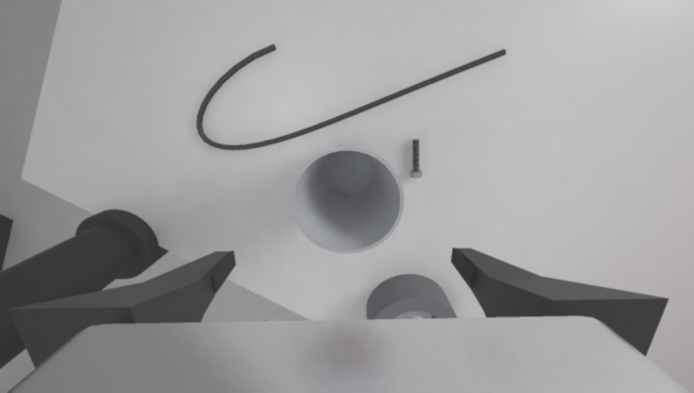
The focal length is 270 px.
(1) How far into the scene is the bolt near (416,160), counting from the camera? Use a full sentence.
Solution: The image puts the bolt near (416,160) at a depth of 306 mm.
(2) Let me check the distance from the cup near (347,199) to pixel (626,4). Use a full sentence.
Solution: As the crow flies, the cup near (347,199) to pixel (626,4) is 332 mm.
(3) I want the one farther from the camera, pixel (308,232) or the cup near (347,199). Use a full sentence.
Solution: In this photo, of pixel (308,232) and the cup near (347,199), the more distant one is the cup near (347,199).
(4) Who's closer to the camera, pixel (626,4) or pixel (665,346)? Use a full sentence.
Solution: For pixel (626,4) versus pixel (665,346), closer to the camera is pixel (626,4).
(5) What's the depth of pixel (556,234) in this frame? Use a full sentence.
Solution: The estimated depth of pixel (556,234) from the camera is 342 mm.
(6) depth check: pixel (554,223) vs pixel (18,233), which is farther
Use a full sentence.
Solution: Of pixel (554,223) and pixel (18,233), the more remote from the camera is pixel (18,233).
